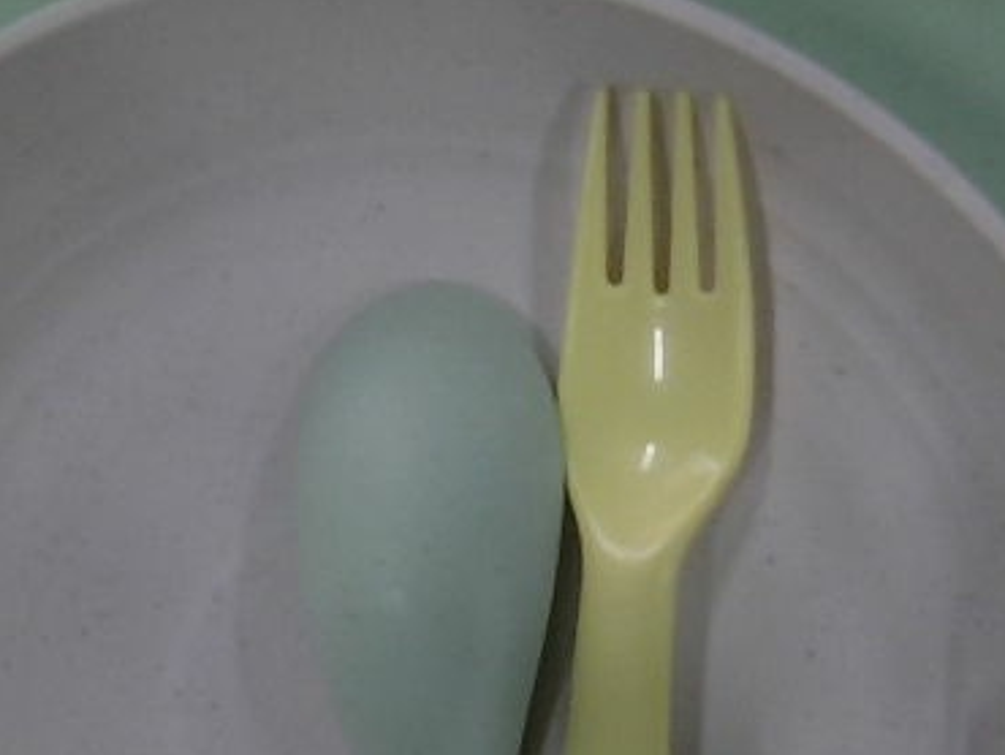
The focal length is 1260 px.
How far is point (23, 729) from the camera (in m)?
0.184
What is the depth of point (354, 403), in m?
0.171
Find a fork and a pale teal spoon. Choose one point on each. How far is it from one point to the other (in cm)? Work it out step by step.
Fork: pixel (661, 340), depth ≈ 16.0 cm
Pale teal spoon: pixel (430, 425), depth ≈ 17.0 cm
Offset across the image ≈ 3.2 cm
Depth offset = 17.0 − 16.0 = 1.0 cm
Total distance = √(offset across the image² + depth offset²) = √(3.2² + 1.0²) = 3.4 cm
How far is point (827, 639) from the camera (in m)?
0.173
